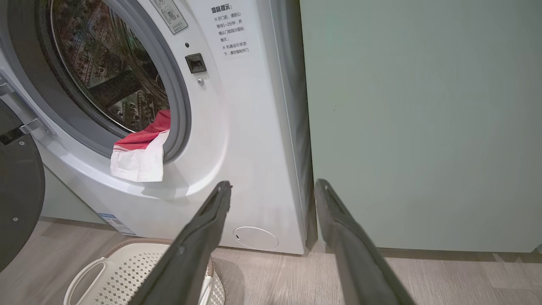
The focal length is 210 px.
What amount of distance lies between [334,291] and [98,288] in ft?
1.720

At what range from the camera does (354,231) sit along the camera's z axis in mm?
73

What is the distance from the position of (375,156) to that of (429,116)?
81mm

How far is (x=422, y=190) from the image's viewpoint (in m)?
0.310

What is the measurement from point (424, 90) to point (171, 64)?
1.017 ft

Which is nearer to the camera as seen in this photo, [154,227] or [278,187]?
[278,187]

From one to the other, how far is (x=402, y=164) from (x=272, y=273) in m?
0.398

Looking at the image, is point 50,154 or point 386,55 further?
point 50,154

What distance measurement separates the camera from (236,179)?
36.6 cm

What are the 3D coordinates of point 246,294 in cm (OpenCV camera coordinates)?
(-5.5, 32.9, 47.7)

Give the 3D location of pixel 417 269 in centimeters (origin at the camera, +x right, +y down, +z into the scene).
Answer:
(33.3, 26.2, 45.2)

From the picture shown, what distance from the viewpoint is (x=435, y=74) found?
8.30 inches

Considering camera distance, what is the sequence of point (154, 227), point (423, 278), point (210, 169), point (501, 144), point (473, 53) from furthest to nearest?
point (154, 227) > point (423, 278) > point (210, 169) > point (501, 144) > point (473, 53)

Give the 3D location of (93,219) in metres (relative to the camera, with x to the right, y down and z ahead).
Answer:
(-0.565, 0.212, 0.643)

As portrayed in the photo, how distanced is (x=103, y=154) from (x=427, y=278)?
745 mm

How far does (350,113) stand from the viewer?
25.5 cm

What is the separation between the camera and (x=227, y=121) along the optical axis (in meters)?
0.293

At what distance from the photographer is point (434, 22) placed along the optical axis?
0.603 feet

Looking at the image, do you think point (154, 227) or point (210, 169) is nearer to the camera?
point (210, 169)

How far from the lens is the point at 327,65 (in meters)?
0.225

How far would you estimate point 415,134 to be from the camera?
0.257 meters

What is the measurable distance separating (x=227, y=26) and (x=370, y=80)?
0.165m

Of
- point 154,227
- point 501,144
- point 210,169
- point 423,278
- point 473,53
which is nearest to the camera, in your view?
point 473,53
